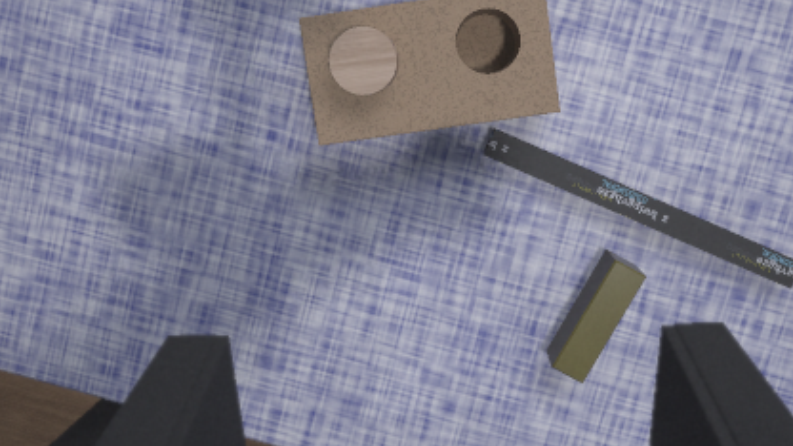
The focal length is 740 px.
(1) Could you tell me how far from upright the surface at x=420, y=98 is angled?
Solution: 90 degrees
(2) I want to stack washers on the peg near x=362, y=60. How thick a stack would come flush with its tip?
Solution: 13 mm
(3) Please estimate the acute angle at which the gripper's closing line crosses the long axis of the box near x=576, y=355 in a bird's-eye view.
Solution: 60 degrees
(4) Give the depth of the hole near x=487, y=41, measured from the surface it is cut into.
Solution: 29 mm
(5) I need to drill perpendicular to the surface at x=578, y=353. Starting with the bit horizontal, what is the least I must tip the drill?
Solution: 90 degrees
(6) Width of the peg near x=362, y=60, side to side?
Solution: 26 mm
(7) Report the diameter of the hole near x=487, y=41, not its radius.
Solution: 26 mm
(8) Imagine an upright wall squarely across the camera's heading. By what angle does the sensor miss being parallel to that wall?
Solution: 78 degrees
